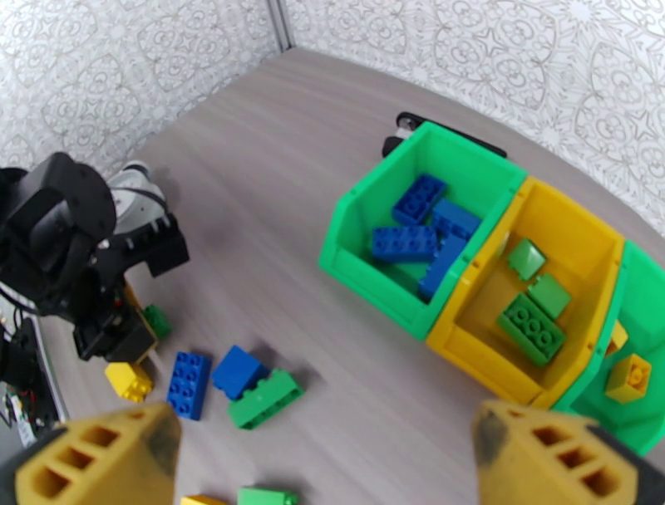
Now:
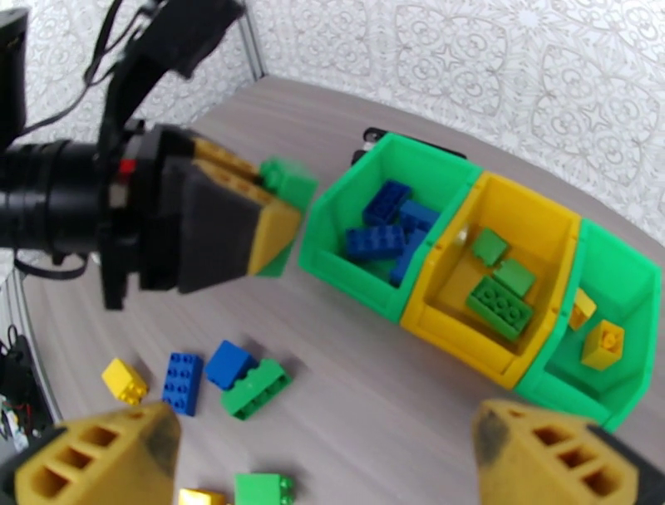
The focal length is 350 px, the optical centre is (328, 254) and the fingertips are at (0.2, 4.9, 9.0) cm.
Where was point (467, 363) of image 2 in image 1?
[492, 391]
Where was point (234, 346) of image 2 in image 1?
[245, 353]
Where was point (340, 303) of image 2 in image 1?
[362, 310]
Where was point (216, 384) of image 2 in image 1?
[224, 393]
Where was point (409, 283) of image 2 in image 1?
[440, 301]
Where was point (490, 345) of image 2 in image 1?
[519, 375]
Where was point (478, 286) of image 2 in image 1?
[511, 305]
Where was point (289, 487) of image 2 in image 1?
[294, 503]
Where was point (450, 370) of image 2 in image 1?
[473, 395]
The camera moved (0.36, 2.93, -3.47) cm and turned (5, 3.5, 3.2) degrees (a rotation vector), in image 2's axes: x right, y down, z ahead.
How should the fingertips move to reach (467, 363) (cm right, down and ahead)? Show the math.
Match in image 1: (492, 391)
Lens distortion: too large to triangulate
Depth ≈ 26.9 cm
Right of the camera ≈ 11.9 cm
Down from the camera ≈ 9.3 cm
From the fingertips = (right, down, depth) - fingertips = (11.9, 9.3, 26.9) - (0.2, 4.9, 9.0) = (11.7, 4.4, 17.9) cm
Would the fingertips close on that exact spot? no
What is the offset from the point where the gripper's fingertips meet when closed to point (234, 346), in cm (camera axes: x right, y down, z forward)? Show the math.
Match in image 1: (245, 353)
Lens distortion: small
With the camera's turn undone = (245, 353) rotated by (-5, -3.5, -3.2) degrees = (226, 394)
Disparity in y = 394 - 346 = 48 px
Pixels from centre = 394 - 254 = 140 px
Depth = (focal length × move down - pixels from centre × move ahead) / disparity = (350 × 2.93 - 140 × (-3.47)) / 48 = (1025.5 - (-485.8)) / 48 = 1511.3 / 48 = 31.5 cm
Right of the camera ≈ -8.9 cm
Down from the camera ≈ 8.7 cm
From the fingertips = (right, down, depth) - fingertips = (-8.9, 8.7, 31.5) - (0.2, 4.9, 9.0) = (-9.1, 3.8, 22.5) cm
Would the fingertips close on that exact spot? no
